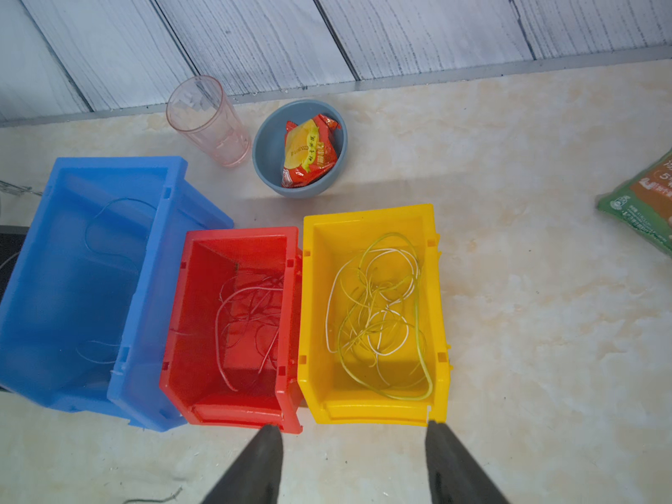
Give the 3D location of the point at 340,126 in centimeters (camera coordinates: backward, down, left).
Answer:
(-34.6, -13.8, -0.7)

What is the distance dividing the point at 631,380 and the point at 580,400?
1.92 inches

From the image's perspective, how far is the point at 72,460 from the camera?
0.343 m

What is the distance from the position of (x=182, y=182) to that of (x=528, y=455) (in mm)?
403

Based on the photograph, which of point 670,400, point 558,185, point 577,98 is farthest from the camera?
point 577,98

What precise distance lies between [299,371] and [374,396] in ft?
0.261

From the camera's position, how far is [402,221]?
0.253 m

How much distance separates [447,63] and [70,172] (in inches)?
17.34

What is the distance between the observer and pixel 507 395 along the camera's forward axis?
0.256m

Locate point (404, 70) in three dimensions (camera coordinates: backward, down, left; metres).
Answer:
(-0.379, -0.221, -0.092)

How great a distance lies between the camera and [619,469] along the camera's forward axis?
8.67 inches

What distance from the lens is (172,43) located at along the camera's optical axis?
39.4 cm

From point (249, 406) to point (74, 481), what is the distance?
0.254m

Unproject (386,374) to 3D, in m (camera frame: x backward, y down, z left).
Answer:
(-0.284, 0.119, -0.053)

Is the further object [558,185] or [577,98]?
[577,98]

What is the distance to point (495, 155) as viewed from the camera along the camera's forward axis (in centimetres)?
32.8

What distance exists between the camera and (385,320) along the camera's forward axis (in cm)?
29.4

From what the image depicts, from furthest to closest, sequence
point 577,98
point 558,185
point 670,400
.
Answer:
point 577,98 → point 558,185 → point 670,400

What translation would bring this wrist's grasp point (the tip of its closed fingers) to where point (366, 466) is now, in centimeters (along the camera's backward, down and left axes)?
(-17.6, 14.3, -2.4)

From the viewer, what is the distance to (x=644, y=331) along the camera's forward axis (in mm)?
243

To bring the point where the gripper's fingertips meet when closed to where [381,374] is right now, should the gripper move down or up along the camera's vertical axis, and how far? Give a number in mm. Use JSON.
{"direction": "down", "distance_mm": 64}

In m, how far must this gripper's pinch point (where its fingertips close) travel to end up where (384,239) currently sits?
0.210

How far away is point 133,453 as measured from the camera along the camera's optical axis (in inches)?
12.90

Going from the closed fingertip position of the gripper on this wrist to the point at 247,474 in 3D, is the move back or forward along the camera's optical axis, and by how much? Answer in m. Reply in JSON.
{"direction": "back", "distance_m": 0.024}

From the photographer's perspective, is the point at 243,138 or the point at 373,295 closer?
the point at 373,295

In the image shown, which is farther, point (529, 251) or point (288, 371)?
point (529, 251)

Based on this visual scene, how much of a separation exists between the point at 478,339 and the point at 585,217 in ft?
0.551
